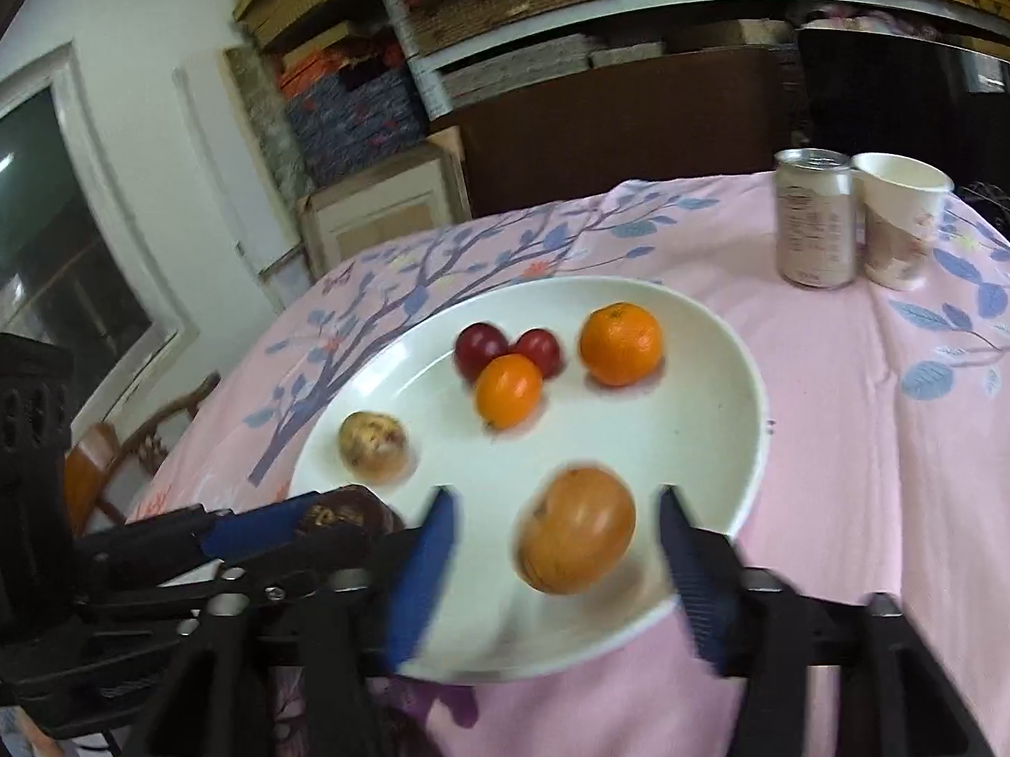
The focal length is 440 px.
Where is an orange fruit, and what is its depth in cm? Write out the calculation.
Position in the image: (620, 337)
Edge pixels: (584, 363), (658, 322)
Span in pixels = sqrt((658 - 584)^2 + (363 - 322)^2) = 85 px
Actual span: about 4.5 cm
Distance from the camera = focal length * actual span / span in pixels = 440 * 4.5 / 85 = 23.3 cm
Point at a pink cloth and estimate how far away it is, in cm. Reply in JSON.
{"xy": [898, 459], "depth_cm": 15.9}
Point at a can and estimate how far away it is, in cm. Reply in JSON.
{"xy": [814, 179], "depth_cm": 22.2}
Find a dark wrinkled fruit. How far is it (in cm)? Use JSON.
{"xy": [403, 729], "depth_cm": 12.2}
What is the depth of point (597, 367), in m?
0.235
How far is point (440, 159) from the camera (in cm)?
102.7
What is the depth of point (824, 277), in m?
0.260
